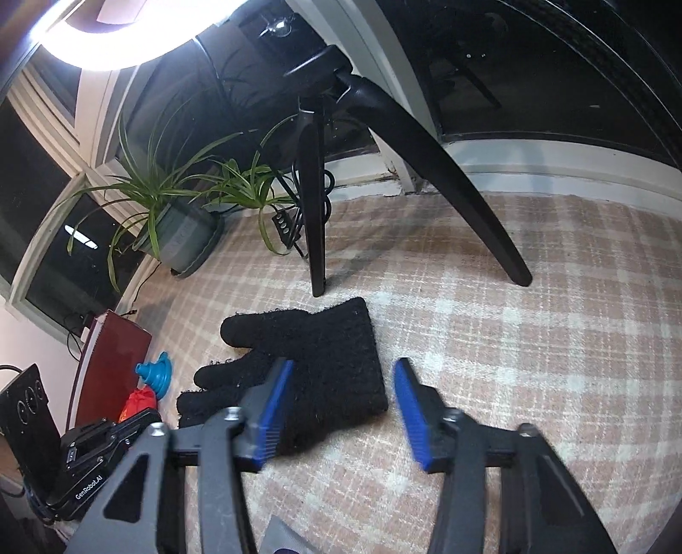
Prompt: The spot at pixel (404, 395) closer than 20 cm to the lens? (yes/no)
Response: yes

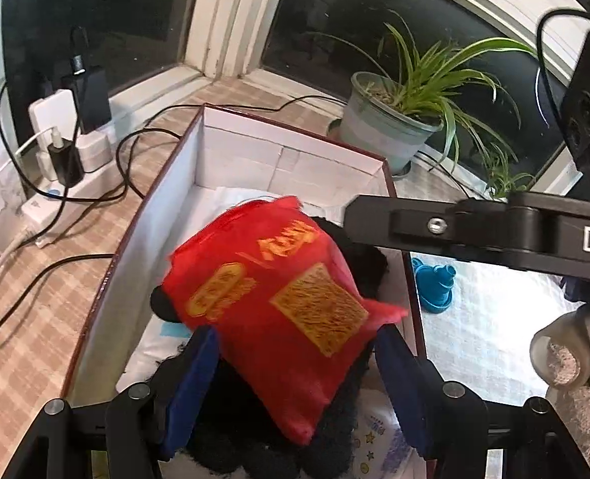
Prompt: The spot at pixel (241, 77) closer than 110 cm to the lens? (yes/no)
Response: yes

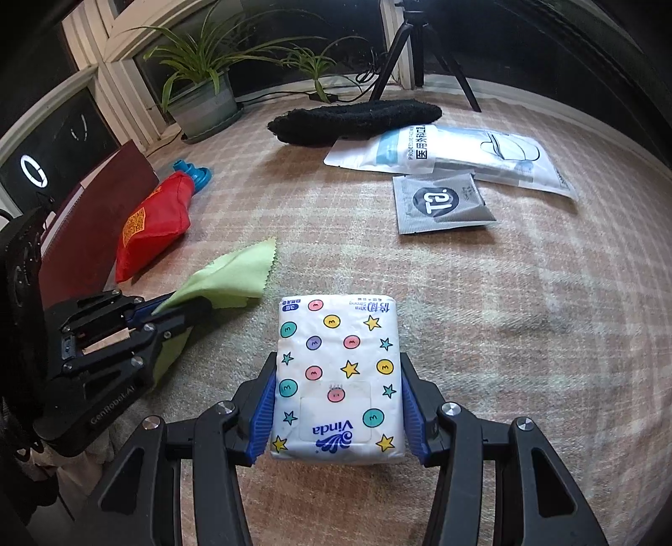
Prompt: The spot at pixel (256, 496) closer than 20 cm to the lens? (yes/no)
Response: yes

